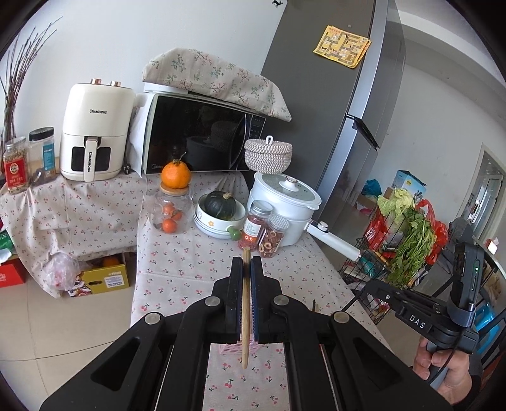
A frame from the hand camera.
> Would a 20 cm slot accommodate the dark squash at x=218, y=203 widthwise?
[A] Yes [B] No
[A]
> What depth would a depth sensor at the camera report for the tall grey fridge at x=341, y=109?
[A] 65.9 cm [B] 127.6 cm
[A]
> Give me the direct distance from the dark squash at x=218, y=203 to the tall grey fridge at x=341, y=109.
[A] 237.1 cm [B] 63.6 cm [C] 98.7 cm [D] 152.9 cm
[B]
